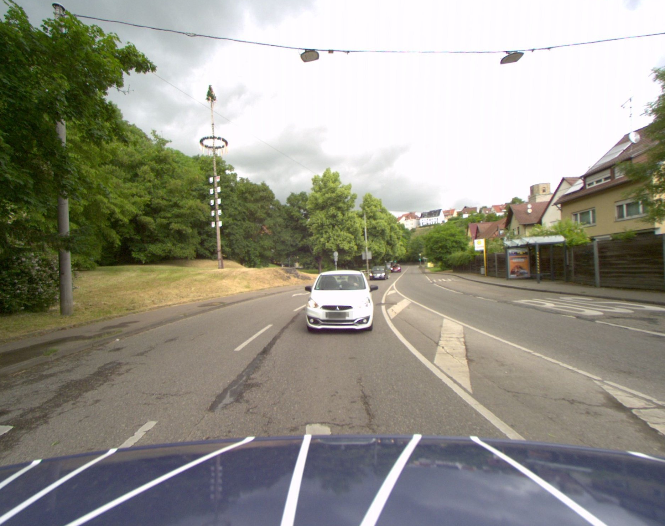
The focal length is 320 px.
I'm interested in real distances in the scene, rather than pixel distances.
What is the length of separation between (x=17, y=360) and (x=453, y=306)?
13000 mm

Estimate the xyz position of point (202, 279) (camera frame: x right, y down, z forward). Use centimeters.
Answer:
(-958, 123, 2292)

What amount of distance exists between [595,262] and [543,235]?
4.86m

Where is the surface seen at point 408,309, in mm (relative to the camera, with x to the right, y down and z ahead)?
(2796, 1765, 12537)

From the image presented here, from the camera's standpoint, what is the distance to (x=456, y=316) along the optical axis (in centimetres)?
1053

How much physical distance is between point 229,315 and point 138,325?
3241mm

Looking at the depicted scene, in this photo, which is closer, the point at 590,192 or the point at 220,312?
the point at 220,312

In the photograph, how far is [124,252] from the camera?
41.1m

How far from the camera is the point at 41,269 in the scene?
33.7ft

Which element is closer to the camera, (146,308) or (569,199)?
(146,308)

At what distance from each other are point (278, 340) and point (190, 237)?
36.9m

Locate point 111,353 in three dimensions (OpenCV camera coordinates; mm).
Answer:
(-4741, 1925, 6500)

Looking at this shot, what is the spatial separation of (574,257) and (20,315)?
24357 mm

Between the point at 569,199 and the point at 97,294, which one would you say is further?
the point at 569,199

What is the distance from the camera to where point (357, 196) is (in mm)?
45576

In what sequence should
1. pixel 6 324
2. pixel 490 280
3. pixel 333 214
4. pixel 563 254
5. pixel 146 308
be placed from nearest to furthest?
pixel 6 324 → pixel 146 308 → pixel 563 254 → pixel 490 280 → pixel 333 214

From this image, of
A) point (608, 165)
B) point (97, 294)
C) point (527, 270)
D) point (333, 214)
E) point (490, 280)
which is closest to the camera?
point (97, 294)

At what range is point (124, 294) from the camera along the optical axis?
1470 cm

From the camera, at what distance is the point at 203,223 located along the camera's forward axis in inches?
1766

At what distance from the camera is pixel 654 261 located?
12.8 m

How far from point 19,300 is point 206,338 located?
669 centimetres

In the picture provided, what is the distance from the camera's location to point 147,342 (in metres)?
7.55

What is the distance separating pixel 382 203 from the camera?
71.3 m
